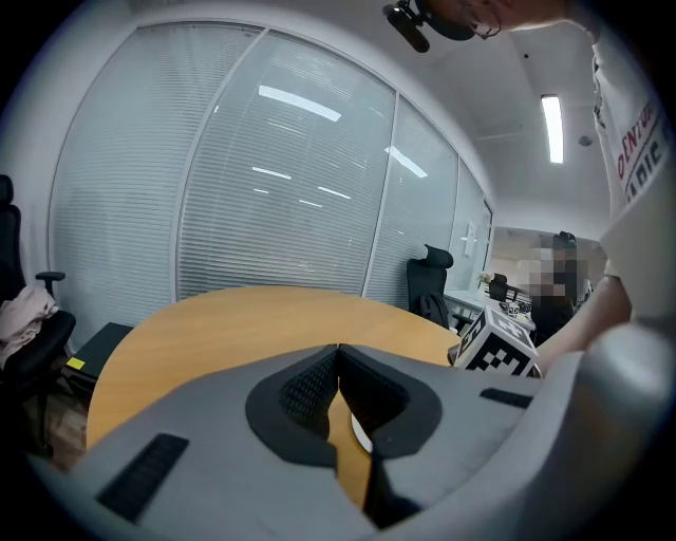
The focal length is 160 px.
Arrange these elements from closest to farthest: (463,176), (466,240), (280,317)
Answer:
(280,317) → (463,176) → (466,240)

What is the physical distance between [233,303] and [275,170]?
2.059ft

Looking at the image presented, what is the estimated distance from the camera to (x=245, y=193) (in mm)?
641

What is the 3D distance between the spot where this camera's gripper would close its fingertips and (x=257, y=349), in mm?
296

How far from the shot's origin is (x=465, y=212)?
160.7 cm

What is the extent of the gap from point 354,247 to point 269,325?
0.686 m

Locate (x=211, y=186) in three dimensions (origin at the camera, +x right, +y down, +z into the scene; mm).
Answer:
(-567, -367, 563)

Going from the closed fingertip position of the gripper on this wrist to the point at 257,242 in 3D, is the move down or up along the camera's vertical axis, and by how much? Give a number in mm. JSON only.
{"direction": "up", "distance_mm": 174}

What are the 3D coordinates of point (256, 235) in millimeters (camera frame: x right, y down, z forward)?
(-389, -155, 706)

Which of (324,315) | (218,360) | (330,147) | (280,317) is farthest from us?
(330,147)

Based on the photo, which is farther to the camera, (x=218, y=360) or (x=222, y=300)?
(x=222, y=300)

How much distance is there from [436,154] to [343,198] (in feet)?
3.828

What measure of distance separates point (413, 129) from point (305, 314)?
1.568 meters

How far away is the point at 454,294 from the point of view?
4.863ft

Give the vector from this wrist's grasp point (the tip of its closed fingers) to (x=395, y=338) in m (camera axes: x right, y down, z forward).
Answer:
(0.172, 0.167, 0.344)

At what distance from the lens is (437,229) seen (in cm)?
134.3

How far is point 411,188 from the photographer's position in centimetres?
108.3

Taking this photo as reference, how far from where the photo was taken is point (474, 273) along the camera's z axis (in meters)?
2.146

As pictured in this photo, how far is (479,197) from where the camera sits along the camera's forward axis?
1804 mm

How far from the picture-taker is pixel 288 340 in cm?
36.4

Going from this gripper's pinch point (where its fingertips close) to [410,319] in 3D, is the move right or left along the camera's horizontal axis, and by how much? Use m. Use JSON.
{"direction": "right", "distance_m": 0.305}

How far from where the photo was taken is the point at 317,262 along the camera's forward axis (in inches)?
34.46

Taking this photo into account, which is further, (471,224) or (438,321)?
(471,224)

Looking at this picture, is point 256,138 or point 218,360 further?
point 256,138

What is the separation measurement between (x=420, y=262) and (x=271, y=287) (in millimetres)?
1052

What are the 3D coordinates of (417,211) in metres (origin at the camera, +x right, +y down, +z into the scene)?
(0.644, -0.448, 1.163)

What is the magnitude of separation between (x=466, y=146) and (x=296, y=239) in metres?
2.509
